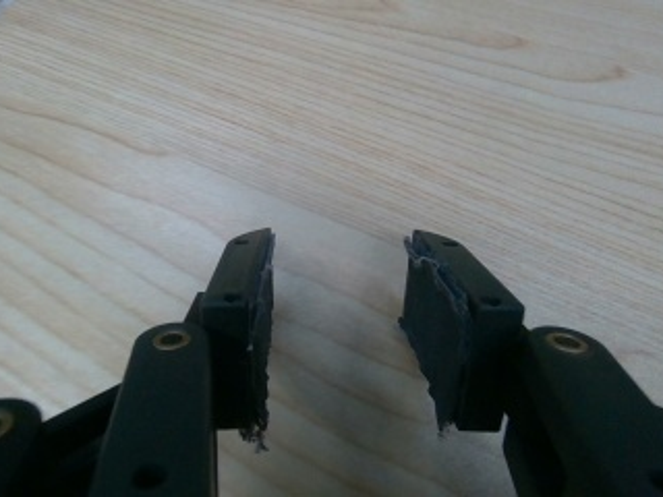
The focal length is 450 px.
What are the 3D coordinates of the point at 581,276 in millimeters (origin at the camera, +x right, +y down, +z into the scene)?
(64, 7, 121)

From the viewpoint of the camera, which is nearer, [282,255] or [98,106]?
[282,255]

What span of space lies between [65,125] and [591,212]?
6.23 inches

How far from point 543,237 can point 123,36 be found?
15.3 centimetres

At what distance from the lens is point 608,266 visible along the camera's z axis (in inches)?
4.84

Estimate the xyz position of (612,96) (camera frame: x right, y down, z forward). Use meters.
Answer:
(0.090, -0.049, 0.151)

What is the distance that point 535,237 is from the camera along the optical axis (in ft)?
0.412

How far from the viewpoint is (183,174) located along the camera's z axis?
12.9 centimetres

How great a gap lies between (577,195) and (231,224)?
0.098 m

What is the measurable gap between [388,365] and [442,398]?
0.028 m

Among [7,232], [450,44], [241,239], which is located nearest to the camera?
[241,239]

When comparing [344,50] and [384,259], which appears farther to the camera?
[344,50]

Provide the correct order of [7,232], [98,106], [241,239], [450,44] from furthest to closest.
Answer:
[450,44], [98,106], [7,232], [241,239]

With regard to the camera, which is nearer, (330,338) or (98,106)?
(330,338)

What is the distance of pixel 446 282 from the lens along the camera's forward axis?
0.079m

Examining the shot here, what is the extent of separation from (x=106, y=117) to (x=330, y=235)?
8.2 cm

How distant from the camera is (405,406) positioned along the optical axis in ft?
0.339

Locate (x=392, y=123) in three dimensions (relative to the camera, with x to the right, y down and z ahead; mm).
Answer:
(19, -39, 142)

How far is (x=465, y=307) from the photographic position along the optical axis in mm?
72

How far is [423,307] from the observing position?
87 mm

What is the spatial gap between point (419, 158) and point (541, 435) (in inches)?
3.52

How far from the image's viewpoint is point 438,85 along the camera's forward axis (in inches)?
5.90

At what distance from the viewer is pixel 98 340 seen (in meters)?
0.105
